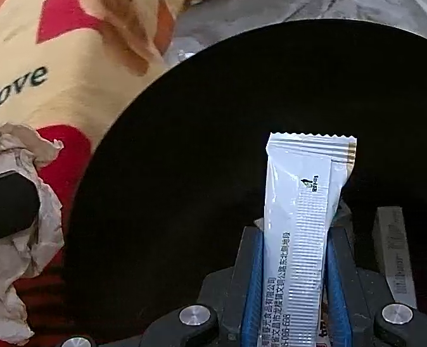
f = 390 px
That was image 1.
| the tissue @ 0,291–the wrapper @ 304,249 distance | 10 cm |
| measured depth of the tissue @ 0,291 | 11 cm |
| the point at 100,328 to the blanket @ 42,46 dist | 19 cm |
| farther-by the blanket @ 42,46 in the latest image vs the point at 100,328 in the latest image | 9 cm |
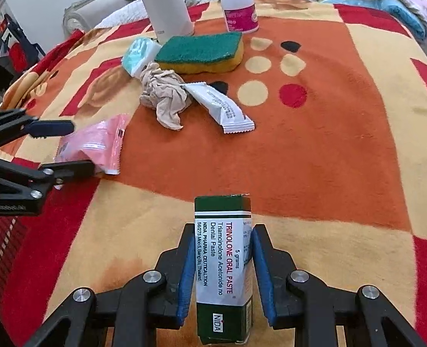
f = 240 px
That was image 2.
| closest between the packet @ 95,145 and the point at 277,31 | The packet @ 95,145 |
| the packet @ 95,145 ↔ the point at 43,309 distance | 16 cm |
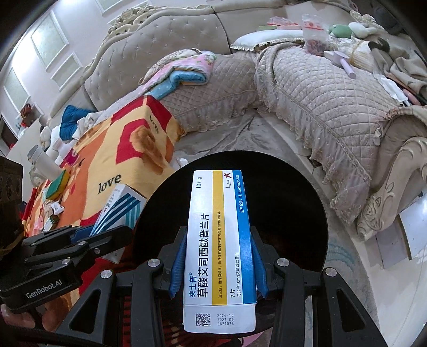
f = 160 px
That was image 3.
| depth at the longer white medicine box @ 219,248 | 10 cm |
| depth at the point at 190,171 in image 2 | 18 cm |
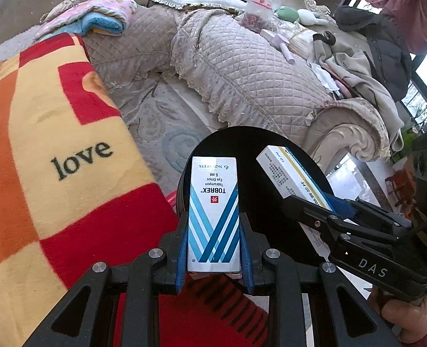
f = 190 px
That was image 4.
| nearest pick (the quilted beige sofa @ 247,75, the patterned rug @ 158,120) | The quilted beige sofa |
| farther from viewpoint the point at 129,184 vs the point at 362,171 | The point at 362,171 |
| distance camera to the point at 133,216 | 12 cm |
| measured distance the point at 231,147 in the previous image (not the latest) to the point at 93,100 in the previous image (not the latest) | 156 cm |
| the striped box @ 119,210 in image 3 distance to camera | 15 cm |
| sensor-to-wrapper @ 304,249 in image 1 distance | 11 cm |
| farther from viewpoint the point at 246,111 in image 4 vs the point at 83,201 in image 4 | The point at 246,111 in image 4 |
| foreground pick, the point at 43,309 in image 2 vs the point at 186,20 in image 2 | The point at 43,309 in image 2 |
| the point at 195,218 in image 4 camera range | 10 cm |
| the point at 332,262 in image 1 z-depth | 10 cm |
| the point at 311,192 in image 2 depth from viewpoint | 14 cm |
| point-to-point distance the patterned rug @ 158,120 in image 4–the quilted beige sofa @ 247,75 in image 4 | 45 cm |
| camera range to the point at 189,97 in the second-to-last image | 87 cm |
